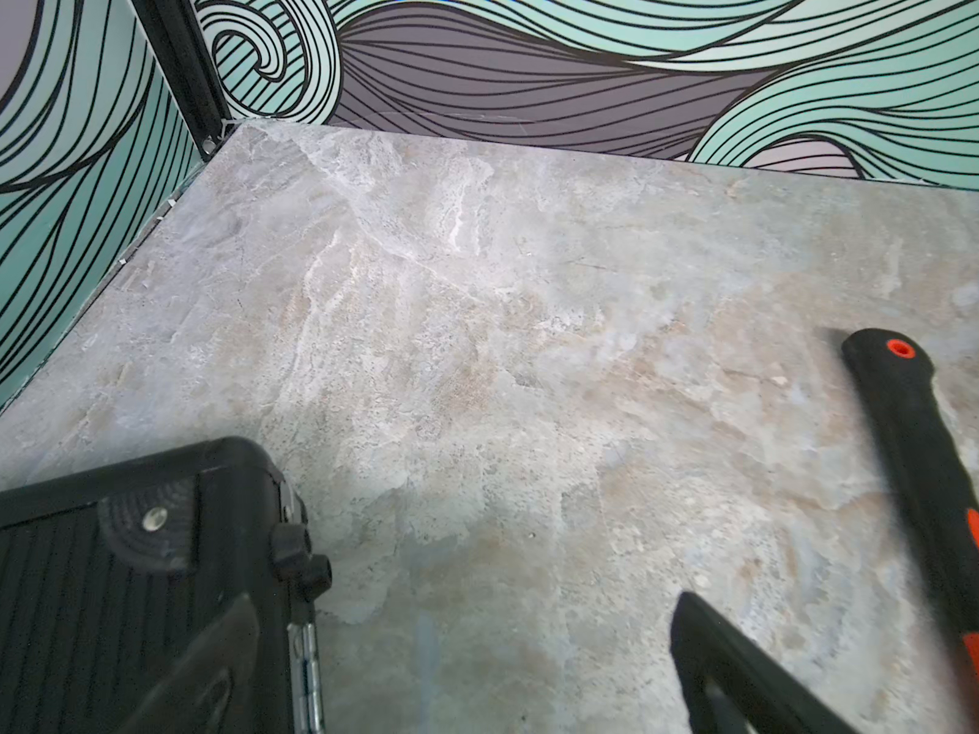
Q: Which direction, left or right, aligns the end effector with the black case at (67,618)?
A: I'd say left.
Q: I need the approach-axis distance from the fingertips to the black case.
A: That'd be 0.7 centimeters.
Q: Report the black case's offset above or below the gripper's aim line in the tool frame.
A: Around 1.4 centimeters down, I think.
